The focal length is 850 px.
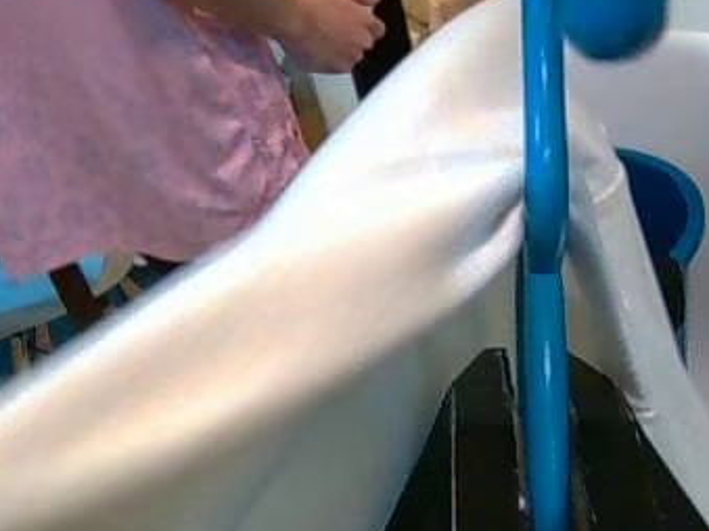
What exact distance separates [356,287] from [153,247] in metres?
0.73

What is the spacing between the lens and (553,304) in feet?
0.29

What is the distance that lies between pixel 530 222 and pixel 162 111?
26.30 inches

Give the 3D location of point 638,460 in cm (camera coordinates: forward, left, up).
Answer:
(7.6, -2.6, -1.8)

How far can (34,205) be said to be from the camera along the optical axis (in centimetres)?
79.6

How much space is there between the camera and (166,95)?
0.72 m

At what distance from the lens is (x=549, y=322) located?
8.5 cm

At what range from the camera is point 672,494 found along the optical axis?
72mm

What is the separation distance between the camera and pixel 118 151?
29.18 inches

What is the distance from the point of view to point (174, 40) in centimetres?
69.6

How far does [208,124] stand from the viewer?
28.82 inches

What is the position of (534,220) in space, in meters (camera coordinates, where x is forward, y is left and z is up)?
(0.089, -0.019, 0.005)

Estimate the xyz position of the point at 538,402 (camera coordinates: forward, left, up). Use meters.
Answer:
(0.080, -0.018, -0.013)

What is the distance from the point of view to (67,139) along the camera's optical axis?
747 millimetres
